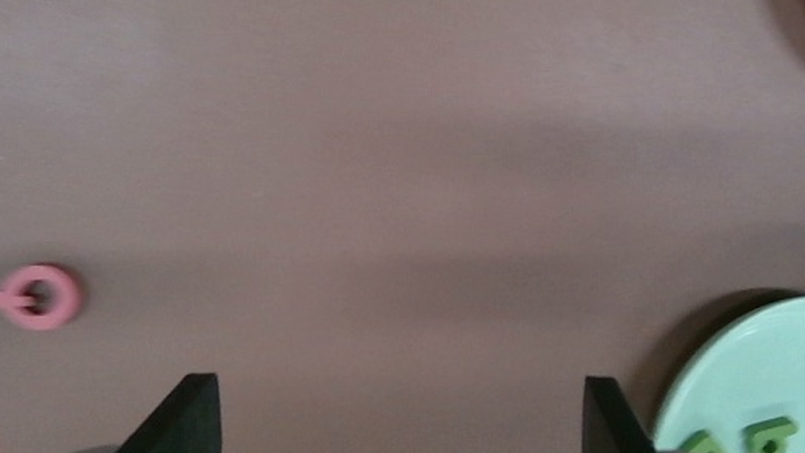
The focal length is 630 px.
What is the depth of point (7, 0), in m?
0.296
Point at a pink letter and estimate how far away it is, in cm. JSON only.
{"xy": [33, 299], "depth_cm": 31.0}
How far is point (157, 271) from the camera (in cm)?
32.2
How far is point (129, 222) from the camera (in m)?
0.317
